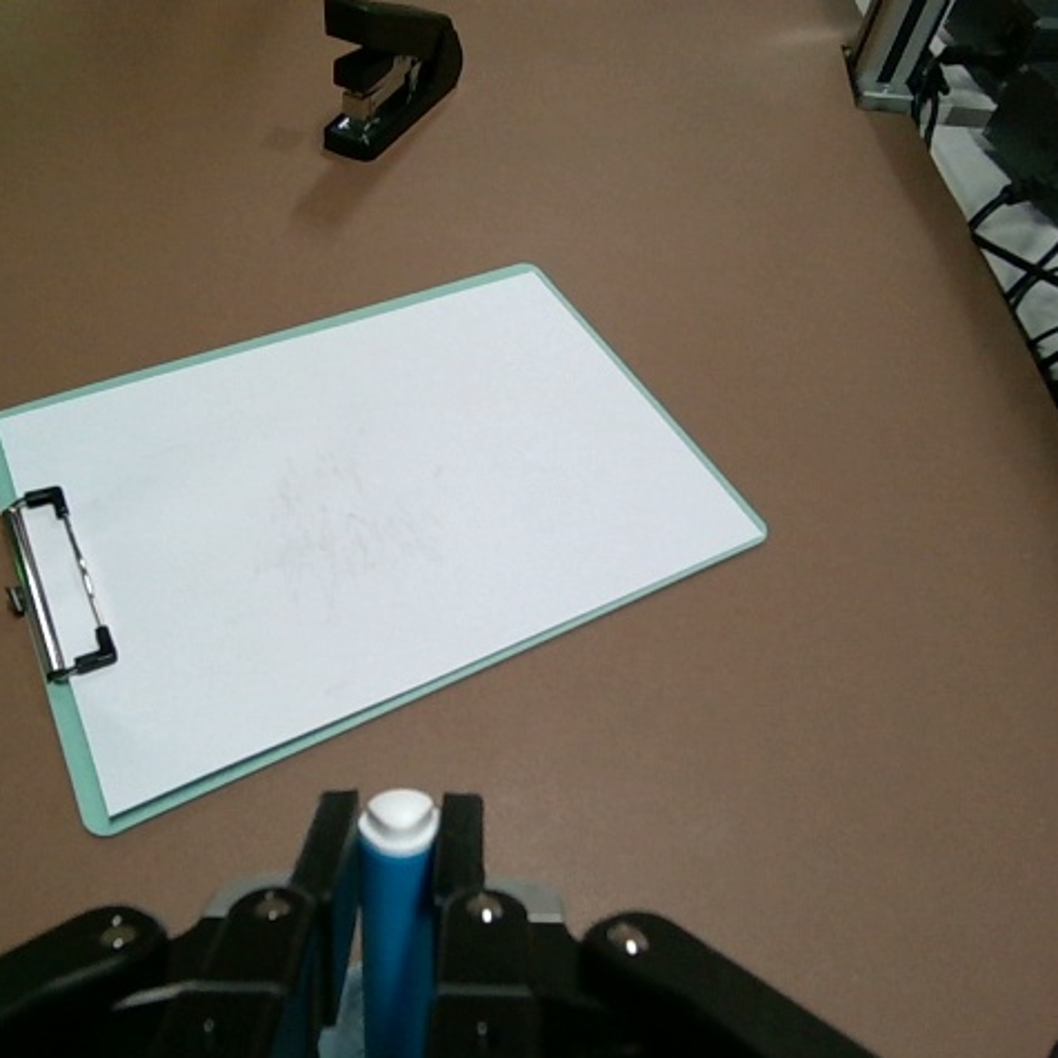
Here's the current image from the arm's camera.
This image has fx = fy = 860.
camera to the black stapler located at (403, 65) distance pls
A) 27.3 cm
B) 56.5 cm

B

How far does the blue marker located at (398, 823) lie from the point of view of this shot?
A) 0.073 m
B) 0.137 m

B

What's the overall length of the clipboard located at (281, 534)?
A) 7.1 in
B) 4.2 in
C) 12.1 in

C

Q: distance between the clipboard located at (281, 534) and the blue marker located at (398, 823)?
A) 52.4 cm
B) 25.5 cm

B

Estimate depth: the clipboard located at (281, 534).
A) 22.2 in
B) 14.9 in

B

